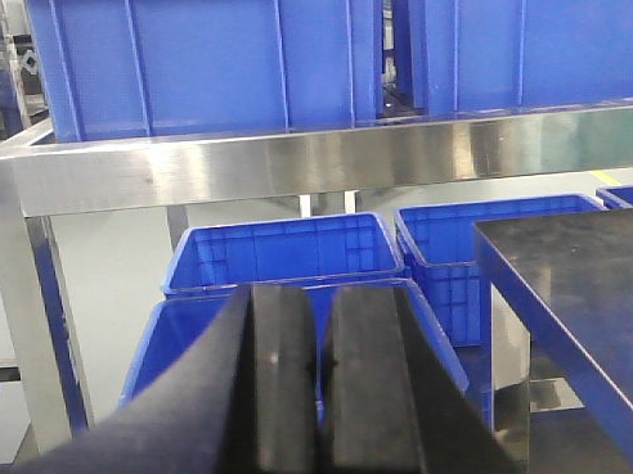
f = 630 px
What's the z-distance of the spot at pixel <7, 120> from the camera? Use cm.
108.7
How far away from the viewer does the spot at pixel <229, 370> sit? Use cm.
8.6
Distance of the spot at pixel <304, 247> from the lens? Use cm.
140.5
